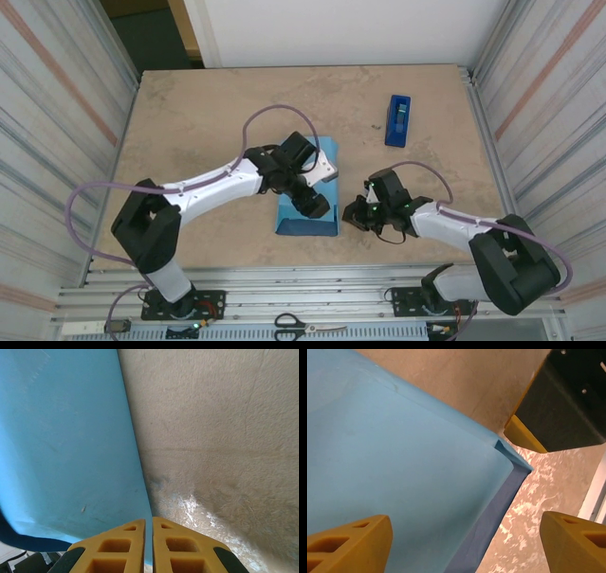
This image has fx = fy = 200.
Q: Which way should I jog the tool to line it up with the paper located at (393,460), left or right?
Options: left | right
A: left
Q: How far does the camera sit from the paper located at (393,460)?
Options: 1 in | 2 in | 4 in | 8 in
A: 4 in
